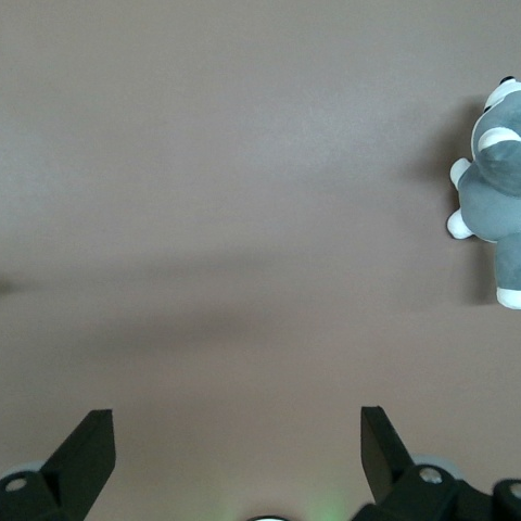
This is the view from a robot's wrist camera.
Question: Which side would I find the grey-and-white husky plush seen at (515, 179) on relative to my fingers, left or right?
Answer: right

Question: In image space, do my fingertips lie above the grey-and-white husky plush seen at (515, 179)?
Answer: no

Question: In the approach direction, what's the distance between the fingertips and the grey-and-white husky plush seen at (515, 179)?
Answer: about 31.4 cm

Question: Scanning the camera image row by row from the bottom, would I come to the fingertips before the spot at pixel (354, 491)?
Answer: no

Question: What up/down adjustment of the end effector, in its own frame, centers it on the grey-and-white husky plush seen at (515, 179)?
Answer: up by 11.6 cm

